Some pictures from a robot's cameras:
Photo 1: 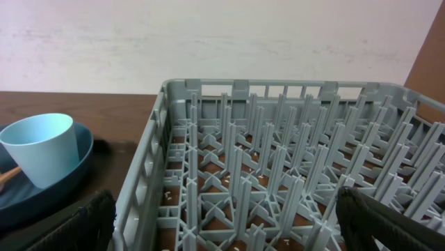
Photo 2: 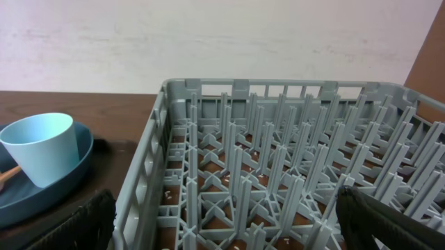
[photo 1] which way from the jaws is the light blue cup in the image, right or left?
left
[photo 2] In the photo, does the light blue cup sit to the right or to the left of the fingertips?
left
